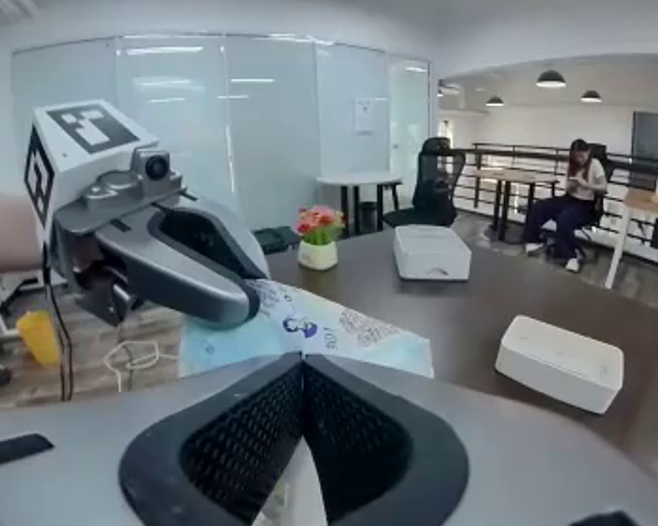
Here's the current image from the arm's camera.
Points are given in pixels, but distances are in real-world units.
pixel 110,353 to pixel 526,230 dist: 3.78m
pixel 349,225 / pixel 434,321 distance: 2.96m
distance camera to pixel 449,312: 0.68m
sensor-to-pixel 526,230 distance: 2.74m
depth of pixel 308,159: 3.22m
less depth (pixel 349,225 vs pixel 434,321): pixel 434,321
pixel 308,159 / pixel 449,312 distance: 2.93m
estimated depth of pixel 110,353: 1.49m
